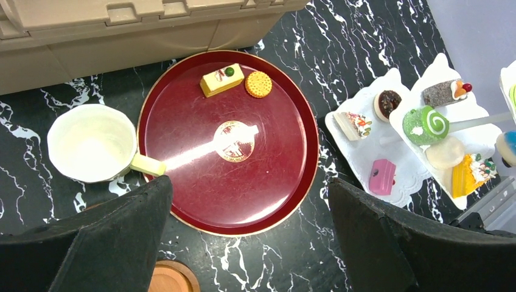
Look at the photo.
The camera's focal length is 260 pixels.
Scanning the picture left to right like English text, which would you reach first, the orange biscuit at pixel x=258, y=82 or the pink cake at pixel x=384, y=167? the orange biscuit
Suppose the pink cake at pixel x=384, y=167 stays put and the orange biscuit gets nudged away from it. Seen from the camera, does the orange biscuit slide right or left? left
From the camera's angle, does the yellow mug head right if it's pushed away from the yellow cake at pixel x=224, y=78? no
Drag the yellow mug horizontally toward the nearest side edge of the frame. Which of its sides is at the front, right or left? left
